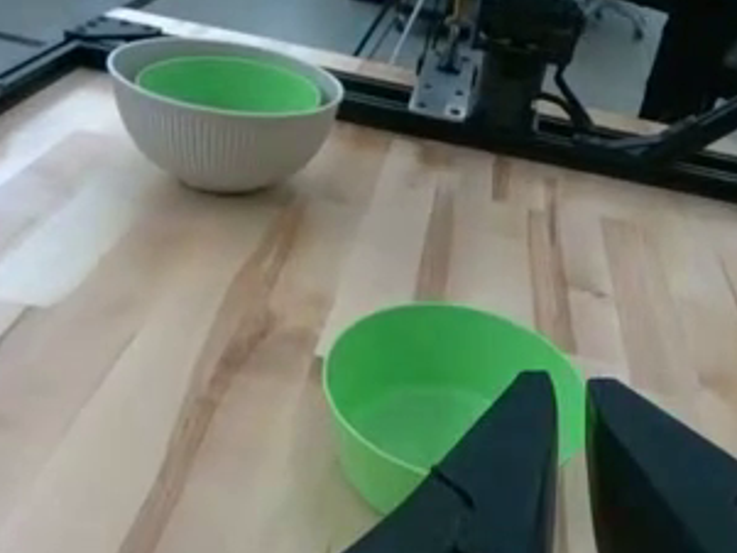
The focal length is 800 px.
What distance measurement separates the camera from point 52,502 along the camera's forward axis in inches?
13.02

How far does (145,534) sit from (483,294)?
0.817 ft

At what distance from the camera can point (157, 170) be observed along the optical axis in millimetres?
575

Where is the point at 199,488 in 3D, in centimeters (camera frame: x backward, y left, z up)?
(-34.4, 6.8, -8.7)

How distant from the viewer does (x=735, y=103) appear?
2.095ft

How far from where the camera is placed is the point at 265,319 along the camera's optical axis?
1.463 feet

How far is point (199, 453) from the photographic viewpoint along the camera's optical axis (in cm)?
36.0

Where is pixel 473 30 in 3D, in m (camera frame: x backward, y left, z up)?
(-0.645, -0.088, 0.203)

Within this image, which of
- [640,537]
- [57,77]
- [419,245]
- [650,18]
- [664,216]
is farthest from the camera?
[650,18]

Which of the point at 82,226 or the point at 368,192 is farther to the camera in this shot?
the point at 368,192

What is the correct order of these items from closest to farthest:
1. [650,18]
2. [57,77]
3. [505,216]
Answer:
[505,216] < [57,77] < [650,18]

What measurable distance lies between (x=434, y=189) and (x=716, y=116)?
0.26m

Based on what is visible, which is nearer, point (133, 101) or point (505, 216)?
point (133, 101)

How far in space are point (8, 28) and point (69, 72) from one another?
9.645ft

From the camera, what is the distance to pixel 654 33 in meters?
1.19

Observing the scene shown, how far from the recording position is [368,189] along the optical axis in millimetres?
596

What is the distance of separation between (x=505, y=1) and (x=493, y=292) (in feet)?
0.85

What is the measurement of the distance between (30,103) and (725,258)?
21.22 inches

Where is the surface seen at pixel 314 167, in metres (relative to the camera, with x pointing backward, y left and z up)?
(-0.616, 0.038, 0.083)

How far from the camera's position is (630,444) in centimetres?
8.0

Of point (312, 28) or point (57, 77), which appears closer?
point (57, 77)

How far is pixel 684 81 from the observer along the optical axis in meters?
0.96

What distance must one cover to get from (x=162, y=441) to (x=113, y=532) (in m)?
0.05
